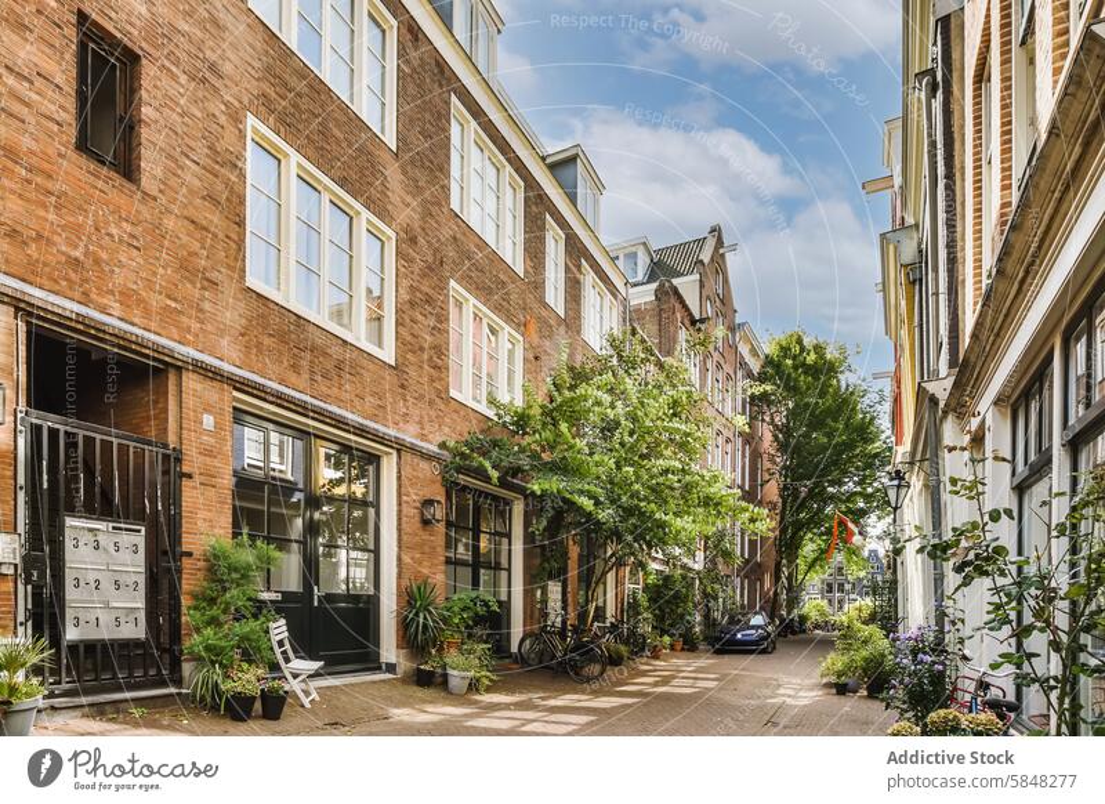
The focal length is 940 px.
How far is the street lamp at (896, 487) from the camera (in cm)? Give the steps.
Edges: (904, 472), (890, 508)
Real size ≈ 31.6 cm
Size in the image = sqrt((904 - 890)^2 + (508 - 472)^2) = 39 px
Distance from the camera = focal length * real size / size in the image = 940 * 31.6 / 39 = 761.6 cm
